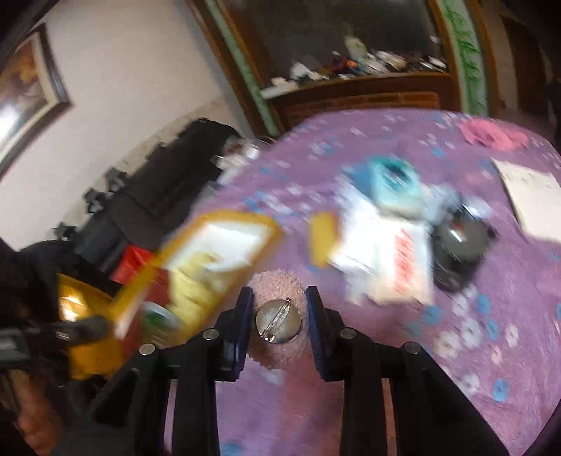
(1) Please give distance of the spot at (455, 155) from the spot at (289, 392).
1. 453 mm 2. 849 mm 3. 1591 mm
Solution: 1
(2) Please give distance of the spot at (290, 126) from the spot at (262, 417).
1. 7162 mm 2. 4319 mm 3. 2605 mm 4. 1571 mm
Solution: 4
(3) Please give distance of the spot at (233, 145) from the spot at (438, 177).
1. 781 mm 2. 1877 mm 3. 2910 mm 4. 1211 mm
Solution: 4
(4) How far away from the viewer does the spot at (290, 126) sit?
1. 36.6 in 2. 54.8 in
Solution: 2
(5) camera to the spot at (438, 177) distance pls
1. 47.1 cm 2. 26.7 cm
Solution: 2
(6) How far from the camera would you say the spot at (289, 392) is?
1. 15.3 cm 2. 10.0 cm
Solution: 1
